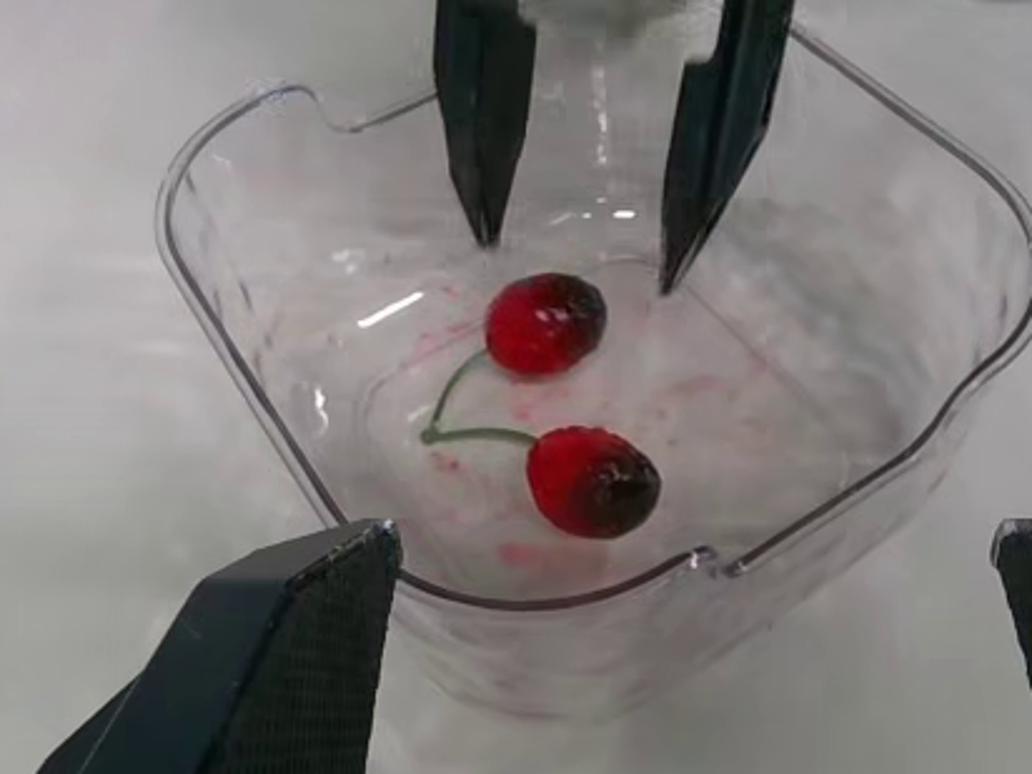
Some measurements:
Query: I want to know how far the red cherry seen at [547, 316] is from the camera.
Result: Roughly 25.9 centimetres from the viewpoint.
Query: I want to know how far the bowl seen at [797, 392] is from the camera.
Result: Roughly 26.8 centimetres from the viewpoint.
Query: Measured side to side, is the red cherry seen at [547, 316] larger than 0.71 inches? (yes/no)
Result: yes
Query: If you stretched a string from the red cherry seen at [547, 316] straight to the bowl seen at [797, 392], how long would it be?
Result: The distance is about 6.9 centimetres.
